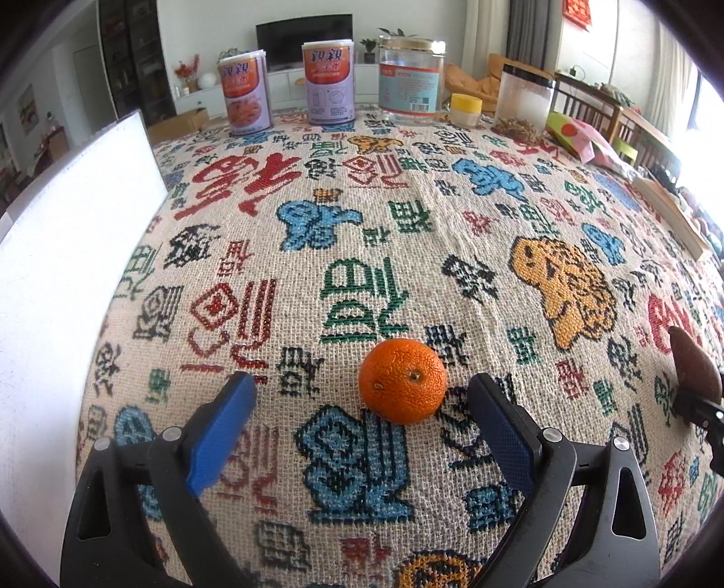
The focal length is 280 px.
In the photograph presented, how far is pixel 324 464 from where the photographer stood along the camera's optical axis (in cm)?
9.4

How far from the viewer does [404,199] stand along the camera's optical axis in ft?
0.642

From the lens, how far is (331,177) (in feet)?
0.716

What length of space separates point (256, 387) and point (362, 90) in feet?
8.664

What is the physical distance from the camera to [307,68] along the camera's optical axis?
250mm

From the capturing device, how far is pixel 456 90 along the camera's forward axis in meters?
1.332

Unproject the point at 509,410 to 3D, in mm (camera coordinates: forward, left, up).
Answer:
(77, -49, -36)

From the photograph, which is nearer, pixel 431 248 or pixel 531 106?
pixel 431 248

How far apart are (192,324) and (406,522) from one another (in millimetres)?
139

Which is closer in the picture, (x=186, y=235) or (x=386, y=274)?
(x=386, y=274)

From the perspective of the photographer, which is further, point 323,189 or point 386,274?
point 323,189

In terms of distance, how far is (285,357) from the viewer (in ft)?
0.400

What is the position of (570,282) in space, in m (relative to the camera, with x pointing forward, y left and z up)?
(0.148, -0.142, 0.011)

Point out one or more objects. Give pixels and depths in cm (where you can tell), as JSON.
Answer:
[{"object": "table", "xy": [453, 217], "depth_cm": 18.1}, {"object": "small yellow-lidded pot", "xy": [466, 109], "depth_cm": 30.0}, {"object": "small round orange mandarin", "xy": [402, 381], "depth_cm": 9.2}, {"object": "white board", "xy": [68, 272]}, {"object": "gold lid", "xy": [412, 46]}]

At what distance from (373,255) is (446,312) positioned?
0.178 feet

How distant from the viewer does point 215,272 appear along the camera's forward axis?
15.5 cm

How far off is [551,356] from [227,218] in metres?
0.230

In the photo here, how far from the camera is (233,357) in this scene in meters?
0.121
